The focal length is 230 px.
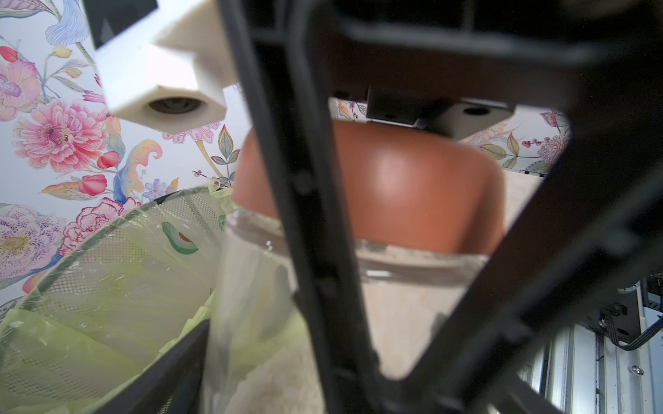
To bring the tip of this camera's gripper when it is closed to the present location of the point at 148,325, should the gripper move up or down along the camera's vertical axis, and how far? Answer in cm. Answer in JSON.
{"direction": "down", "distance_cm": 10.6}

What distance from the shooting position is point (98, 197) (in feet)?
1.554

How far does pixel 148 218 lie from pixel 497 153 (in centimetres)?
82.2

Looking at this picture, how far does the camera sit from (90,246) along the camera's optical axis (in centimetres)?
27.9

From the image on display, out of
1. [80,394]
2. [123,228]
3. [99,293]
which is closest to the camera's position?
[80,394]

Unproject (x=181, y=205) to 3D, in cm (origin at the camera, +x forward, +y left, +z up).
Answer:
(32.1, 20.3, -0.5)

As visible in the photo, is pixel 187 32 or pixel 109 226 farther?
pixel 109 226

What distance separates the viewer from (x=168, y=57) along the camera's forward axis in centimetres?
7.0

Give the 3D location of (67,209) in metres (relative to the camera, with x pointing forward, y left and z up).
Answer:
(0.444, 0.500, -0.014)

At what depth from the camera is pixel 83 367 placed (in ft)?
0.777

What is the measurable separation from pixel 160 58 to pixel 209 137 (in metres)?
0.616

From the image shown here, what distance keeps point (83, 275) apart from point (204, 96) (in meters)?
0.324

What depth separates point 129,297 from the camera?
11.77 inches

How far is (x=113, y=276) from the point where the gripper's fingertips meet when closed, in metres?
0.332

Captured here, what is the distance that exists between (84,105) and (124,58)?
544 mm

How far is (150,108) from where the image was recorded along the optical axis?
79 millimetres

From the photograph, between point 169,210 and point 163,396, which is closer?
point 163,396

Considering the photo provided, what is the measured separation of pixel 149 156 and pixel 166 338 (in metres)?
0.380

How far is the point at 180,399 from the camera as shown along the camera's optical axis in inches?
3.07

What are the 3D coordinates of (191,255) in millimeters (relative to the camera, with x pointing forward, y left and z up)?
(341, 202, -74)

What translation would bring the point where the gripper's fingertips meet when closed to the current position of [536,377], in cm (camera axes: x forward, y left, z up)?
(22.4, -28.7, -17.6)

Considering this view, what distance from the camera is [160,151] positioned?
53.6 centimetres

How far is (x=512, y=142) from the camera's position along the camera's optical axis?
62.7cm

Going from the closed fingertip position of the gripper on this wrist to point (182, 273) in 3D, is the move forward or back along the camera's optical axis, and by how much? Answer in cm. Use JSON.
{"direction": "forward", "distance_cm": 24.8}

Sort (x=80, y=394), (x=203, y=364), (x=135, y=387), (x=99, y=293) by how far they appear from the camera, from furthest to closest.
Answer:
(x=99, y=293) → (x=80, y=394) → (x=203, y=364) → (x=135, y=387)

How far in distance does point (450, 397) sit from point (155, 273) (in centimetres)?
39.0

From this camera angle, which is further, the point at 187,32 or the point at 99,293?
the point at 99,293
